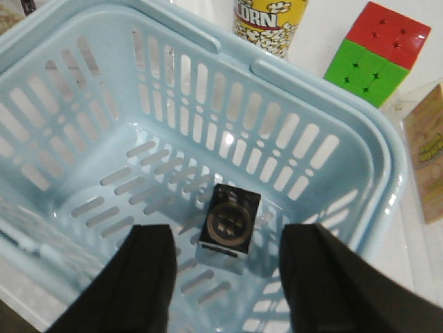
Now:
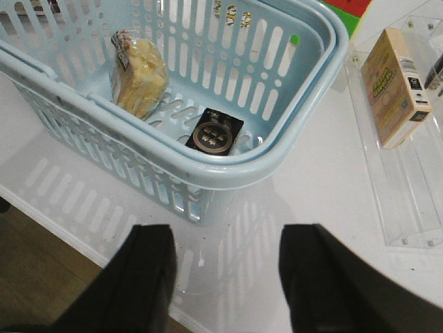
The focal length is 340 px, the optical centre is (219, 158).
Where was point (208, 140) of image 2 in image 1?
[224, 229]
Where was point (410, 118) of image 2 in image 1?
out of view
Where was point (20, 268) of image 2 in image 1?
hidden
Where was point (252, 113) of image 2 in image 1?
[276, 190]
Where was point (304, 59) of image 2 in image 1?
[345, 163]
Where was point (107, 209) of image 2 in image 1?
hidden
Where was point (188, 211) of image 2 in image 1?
out of view
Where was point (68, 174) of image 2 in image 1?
hidden
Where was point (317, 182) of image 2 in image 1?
hidden
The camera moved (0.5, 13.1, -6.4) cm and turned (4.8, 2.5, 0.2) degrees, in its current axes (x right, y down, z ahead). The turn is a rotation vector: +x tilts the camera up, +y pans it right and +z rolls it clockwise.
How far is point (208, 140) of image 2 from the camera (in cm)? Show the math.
Same point in image 1: (224, 229)
Lens distortion: small
Without the rotation = (224, 229) rotated by (-4.8, -2.5, -0.2) degrees = (209, 259)
Shift in y = 259 - 140 = 119 px
Pixels from centre = 259 - 158 = 101 px
Depth = (focal length · move down - pixels from centre · move ahead) / shift = (340 · 13.1 - 101 · (-6.4)) / 119 = (4454 - (-646.4)) / 119 = 5100.4 / 119 = 42.9 cm
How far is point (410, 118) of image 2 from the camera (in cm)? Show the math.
Same point in image 1: out of view, so can't triangulate
Depth ≈ 42.7 cm
